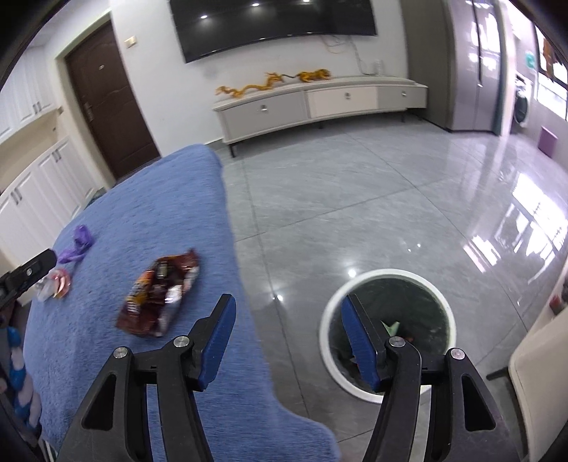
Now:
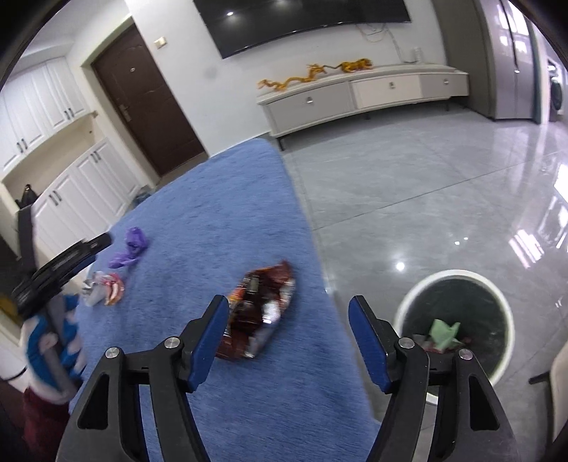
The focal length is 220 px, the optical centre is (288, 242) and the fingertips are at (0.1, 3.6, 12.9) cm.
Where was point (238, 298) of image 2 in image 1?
[145, 280]
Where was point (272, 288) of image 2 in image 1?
[179, 274]
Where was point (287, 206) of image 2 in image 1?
[207, 205]
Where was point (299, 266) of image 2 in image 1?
[205, 256]
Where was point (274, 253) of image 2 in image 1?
[189, 246]
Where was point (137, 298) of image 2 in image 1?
[80, 290]
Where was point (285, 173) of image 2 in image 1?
[217, 176]
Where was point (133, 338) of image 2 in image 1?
[75, 326]
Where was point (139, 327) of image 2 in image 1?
[79, 316]
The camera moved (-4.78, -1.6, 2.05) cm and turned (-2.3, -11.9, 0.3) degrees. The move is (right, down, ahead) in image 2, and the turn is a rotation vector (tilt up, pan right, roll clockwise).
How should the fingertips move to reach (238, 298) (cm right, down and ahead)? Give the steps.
Same point in image 1: (145, 280)
Lens distortion: too large to triangulate
Depth by eye ≈ 15.8 cm
Right of the camera ≈ -3.7 cm
Down from the camera ≈ 4.2 cm
Offset = (right, down, depth) − fingertips = (-3.7, 4.2, 15.8) − (0.1, 3.6, 12.9) = (-3.8, 0.6, 2.9) cm
Would closing now pinch that exact spot? no
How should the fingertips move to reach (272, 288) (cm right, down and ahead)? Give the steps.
Same point in image 1: (179, 274)
Lens distortion: too large to triangulate
Depth by eye ≈ 17.5 cm
Right of the camera = (x − centre x) × depth ÷ focal length = (272 − 288) × 17.5 ÷ 220 = -1.3 cm
Down from the camera = (y − centre y) × depth ÷ focal length = (288 − 242) × 17.5 ÷ 220 = 3.7 cm
Offset = (right, down, depth) − fingertips = (-1.3, 3.7, 17.5) − (0.1, 3.6, 12.9) = (-1.4, 0.1, 4.6) cm
Would closing now pinch that exact spot? no
